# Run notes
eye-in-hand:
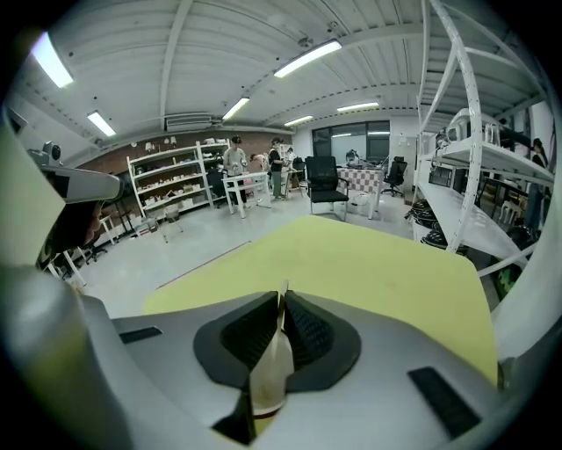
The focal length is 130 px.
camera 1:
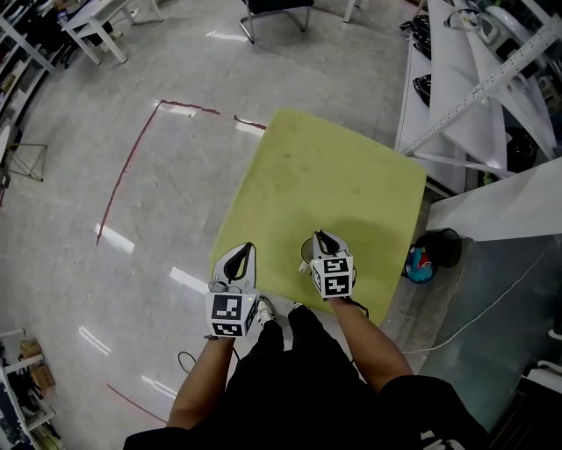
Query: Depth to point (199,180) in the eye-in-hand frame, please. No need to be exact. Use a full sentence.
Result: The depth of point (199,180) in the eye-in-hand frame is 357 cm.
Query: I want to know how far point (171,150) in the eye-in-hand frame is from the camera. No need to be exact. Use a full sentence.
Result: Judging by eye, point (171,150) in the eye-in-hand frame is 258 cm from the camera.
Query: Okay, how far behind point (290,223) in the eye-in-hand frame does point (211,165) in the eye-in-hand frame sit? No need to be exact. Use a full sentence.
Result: The additional distance from the camera to point (211,165) in the eye-in-hand frame, beyond point (290,223) in the eye-in-hand frame, is 321 cm.
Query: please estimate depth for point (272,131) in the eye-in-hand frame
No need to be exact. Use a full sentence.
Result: The depth of point (272,131) in the eye-in-hand frame is 470 cm.
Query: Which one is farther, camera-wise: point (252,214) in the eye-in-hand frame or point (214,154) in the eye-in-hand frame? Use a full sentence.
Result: Of point (252,214) in the eye-in-hand frame and point (214,154) in the eye-in-hand frame, the one sitting further away is point (214,154) in the eye-in-hand frame.
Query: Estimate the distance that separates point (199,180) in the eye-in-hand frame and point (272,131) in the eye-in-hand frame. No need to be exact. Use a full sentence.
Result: The Euclidean distance from point (199,180) in the eye-in-hand frame to point (272,131) in the eye-in-hand frame measures 345 cm.
